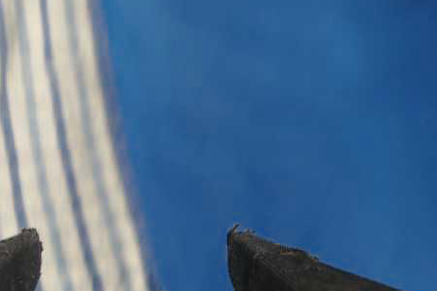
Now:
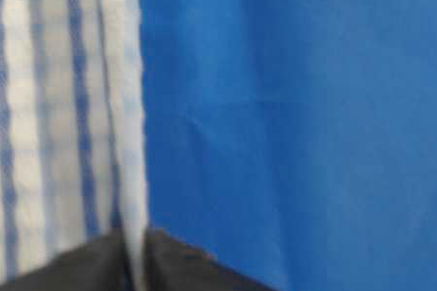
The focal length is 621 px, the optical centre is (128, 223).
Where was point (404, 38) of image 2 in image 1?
[186, 205]
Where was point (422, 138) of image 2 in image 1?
[196, 269]
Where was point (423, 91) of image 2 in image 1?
[197, 239]
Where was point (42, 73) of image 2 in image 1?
out of view
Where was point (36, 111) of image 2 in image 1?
out of view
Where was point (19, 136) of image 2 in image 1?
out of view
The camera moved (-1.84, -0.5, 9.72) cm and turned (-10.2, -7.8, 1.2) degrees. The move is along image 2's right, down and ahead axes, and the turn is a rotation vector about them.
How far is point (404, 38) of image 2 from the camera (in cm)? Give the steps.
Same point in image 1: (186, 205)
Lens distortion: small
Without the rotation = (186, 205) rotated by (10.2, 7.8, -1.2) degrees = (274, 89)
Disparity in x = 274 - 404 = -130 px
Pixels from centre = 274 - 128 = 146 px
Depth = (focal length * move right - pixels from centre * move ahead) / disparity = (621 * (-1.84) - 146 * 9.72) / (-130) = (-1142.64 - 1419.12) / (-130) = -2561.76 / (-130) = 19.7 cm
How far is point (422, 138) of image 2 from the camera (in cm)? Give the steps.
Same point in image 1: (196, 269)
Lens distortion: small
Without the rotation = (196, 269) rotated by (10.2, 7.8, -1.2) degrees = (284, 155)
Disparity in x = 284 - 422 = -138 px
Pixels from centre = 284 - 128 = 156 px
Depth = (focal length * move right - pixels from centre * move ahead) / disparity = (621 * (-1.84) - 156 * 9.72) / (-138) = (-1142.64 - 1516.32) / (-138) = -2658.96 / (-138) = 19.3 cm
